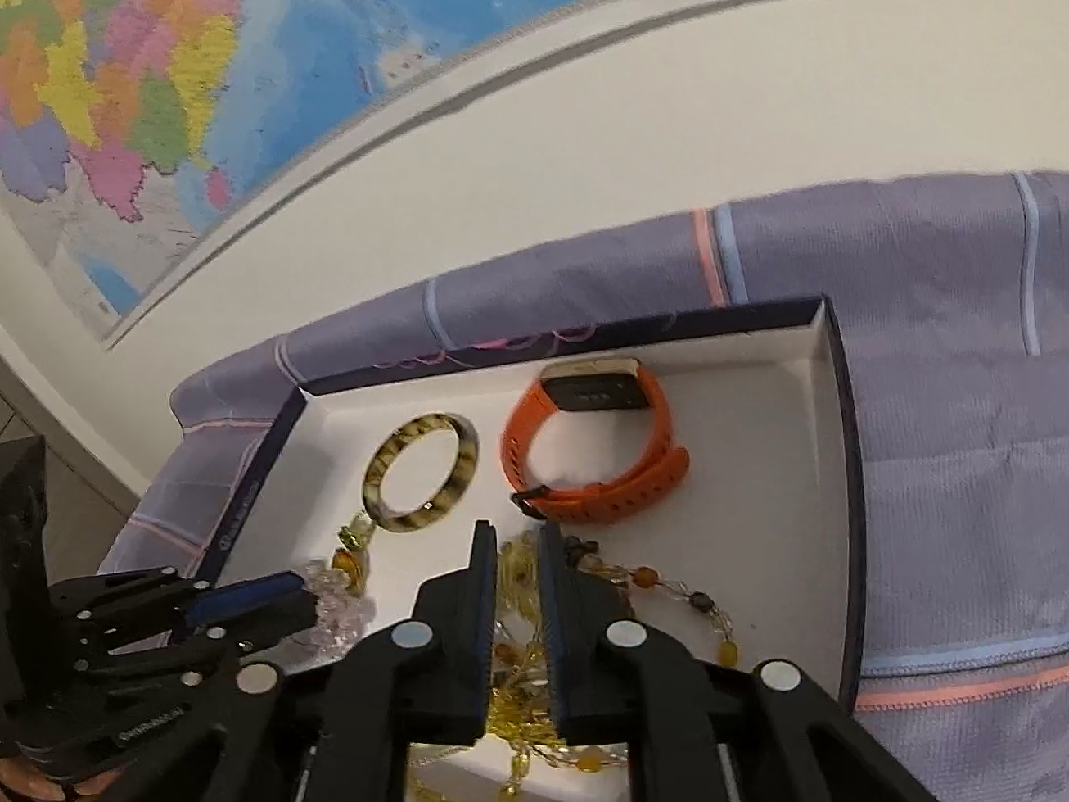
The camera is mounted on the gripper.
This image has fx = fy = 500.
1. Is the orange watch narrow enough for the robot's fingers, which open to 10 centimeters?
Yes.
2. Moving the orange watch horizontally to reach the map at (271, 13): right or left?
Left.
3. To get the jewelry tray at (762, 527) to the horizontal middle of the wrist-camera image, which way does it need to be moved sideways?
Left.
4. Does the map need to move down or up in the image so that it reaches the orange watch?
Down.
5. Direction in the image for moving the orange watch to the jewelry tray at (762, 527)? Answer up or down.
Down.
